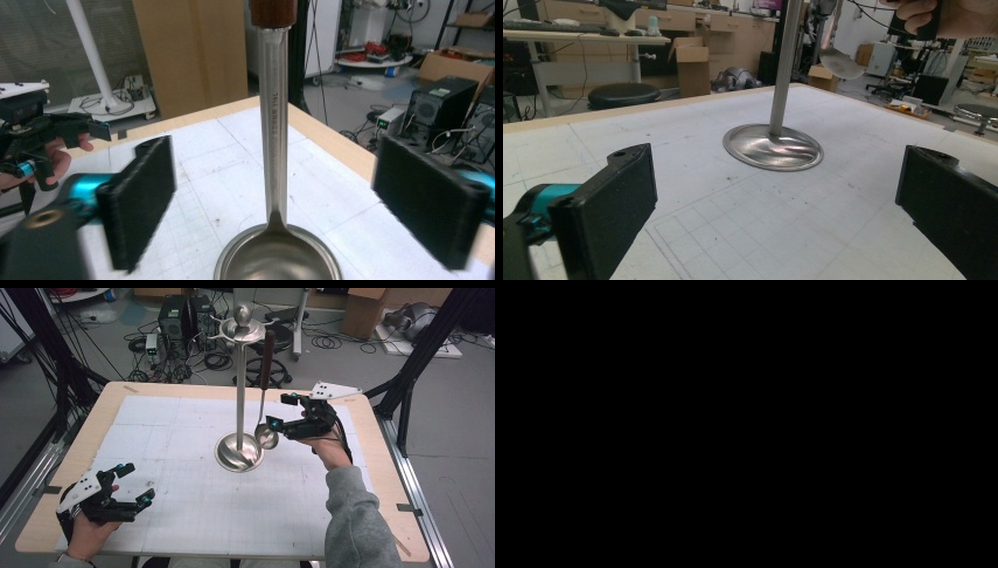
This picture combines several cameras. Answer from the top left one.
Ranking the point at 321,129 and the ladle at pixel 274,175 by depth, the farther comes out as the point at 321,129.
The point at 428,254 lies at roughly 300 millimetres from the camera.
In this photo, of the point at 385,237 and the point at 437,15, the one closer to the camera is the point at 385,237.
From where the picture was taken, the point at 106,226 is about 63 millimetres away.
